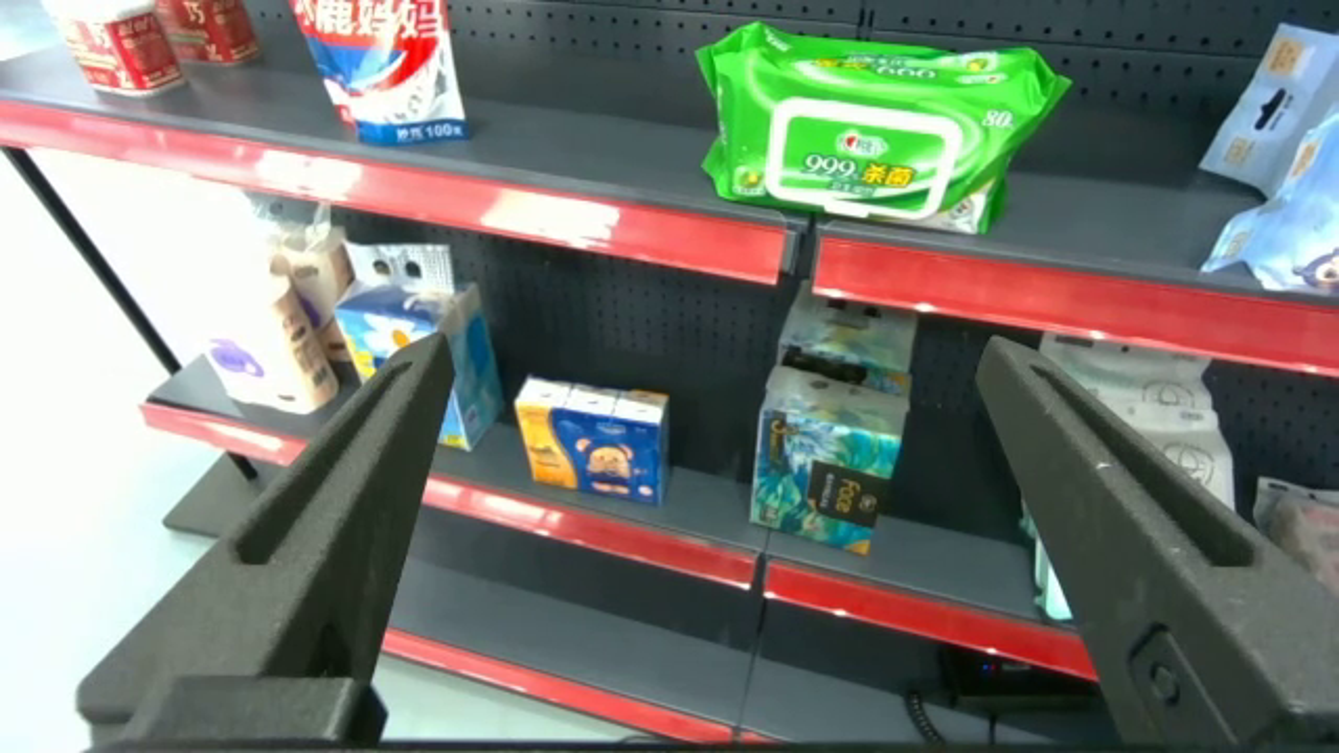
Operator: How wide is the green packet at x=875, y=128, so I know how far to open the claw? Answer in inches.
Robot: Looks like 4 inches.
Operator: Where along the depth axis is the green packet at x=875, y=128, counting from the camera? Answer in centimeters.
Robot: It's 42 centimeters away.
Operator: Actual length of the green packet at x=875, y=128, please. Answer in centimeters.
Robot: It's 19 centimeters long.
